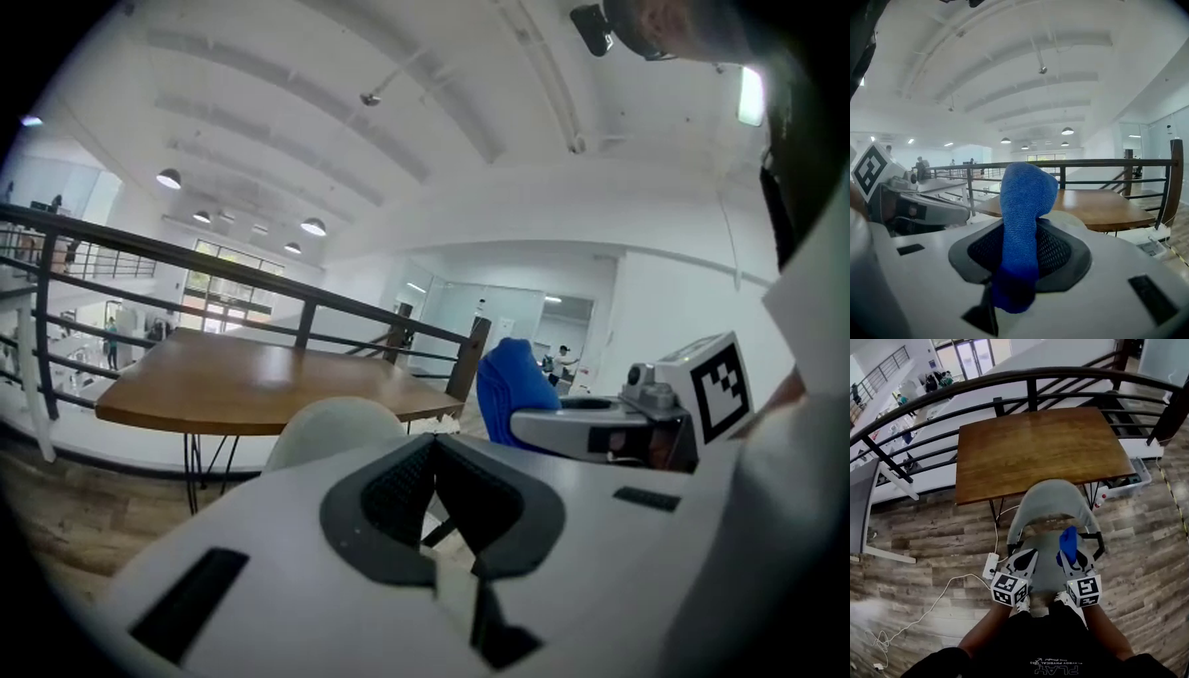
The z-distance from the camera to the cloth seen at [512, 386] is 15 centimeters.
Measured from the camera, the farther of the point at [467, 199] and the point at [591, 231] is the point at [467, 199].
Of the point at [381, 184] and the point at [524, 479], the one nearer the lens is the point at [524, 479].
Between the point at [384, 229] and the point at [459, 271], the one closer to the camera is the point at [384, 229].
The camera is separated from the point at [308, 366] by 66 centimeters.
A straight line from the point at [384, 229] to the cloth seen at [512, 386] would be 425 centimeters long.
